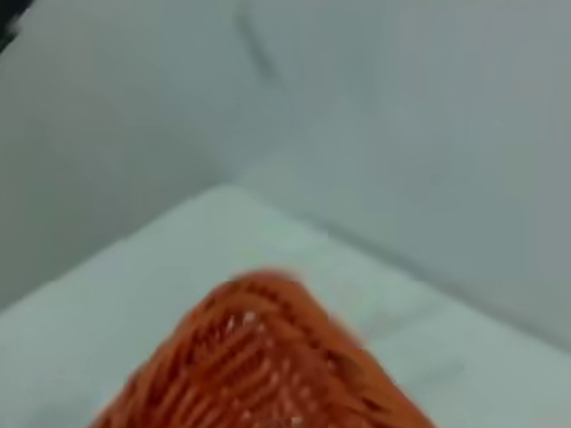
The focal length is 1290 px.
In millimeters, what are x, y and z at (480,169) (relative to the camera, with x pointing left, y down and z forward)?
(-87, -20, 574)

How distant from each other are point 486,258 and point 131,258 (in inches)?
13.97

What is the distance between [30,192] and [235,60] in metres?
0.40

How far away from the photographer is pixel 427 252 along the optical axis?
0.68 metres

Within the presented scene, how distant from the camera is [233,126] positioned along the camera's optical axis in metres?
0.85

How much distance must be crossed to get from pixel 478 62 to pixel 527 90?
2.9 centimetres

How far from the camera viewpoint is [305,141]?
2.462 ft

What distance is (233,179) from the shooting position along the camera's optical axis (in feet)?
3.00

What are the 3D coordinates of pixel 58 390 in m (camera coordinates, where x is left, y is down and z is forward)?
(0.140, 0.109, 0.794)

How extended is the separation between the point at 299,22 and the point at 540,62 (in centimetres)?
20.1

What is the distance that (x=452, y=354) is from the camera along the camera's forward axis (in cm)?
64.9

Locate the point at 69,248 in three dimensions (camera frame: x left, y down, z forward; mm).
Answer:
(194, 31, 1152)

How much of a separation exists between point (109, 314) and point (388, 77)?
328 millimetres

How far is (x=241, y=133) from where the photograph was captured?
0.84 m

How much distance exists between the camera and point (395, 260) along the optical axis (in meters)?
0.73

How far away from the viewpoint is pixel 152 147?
1.00 metres

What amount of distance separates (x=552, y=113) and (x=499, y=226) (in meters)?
0.11

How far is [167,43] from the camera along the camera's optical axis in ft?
2.81
